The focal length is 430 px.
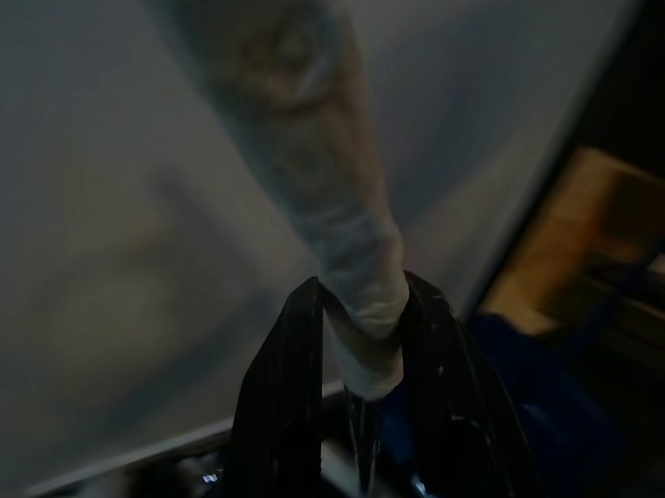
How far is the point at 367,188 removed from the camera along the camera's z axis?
69 millimetres

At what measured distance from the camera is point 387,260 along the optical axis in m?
0.077

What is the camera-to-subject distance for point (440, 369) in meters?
0.070

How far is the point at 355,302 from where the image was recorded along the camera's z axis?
80 mm

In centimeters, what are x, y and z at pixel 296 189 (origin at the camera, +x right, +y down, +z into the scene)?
(-0.6, -0.9, 6.7)

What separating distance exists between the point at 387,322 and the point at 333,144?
0.125 feet

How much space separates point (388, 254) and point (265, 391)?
0.102 feet

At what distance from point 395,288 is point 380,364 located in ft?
0.076

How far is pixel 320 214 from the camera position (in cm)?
7.0

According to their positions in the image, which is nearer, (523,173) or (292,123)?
(292,123)

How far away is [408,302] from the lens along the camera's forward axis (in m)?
0.084

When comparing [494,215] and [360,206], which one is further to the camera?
[494,215]

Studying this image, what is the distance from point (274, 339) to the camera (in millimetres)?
76

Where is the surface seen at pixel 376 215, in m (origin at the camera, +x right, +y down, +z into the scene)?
(0.007, -0.006, 0.073)

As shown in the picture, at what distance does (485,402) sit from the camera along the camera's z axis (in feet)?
0.220

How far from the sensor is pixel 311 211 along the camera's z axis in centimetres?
7.0

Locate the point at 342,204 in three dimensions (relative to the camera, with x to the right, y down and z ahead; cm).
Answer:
(0.1, -0.7, 6.9)

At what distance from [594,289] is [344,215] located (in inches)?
38.73
